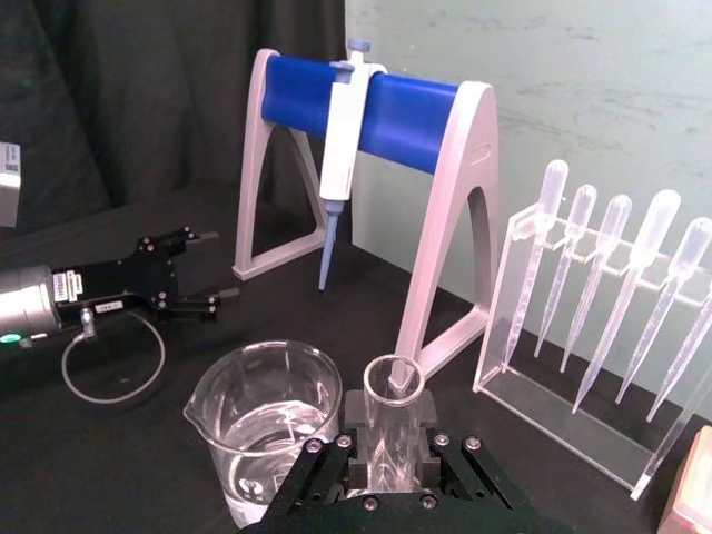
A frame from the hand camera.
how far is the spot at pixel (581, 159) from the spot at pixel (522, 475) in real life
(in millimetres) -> 501 millimetres
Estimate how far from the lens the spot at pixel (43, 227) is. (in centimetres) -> 70.9 centimetres
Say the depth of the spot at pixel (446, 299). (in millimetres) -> 558 millimetres
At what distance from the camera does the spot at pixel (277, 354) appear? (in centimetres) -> 31.9 centimetres
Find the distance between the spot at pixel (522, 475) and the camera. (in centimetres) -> 35.9 centimetres
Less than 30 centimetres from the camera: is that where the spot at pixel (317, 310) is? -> nope
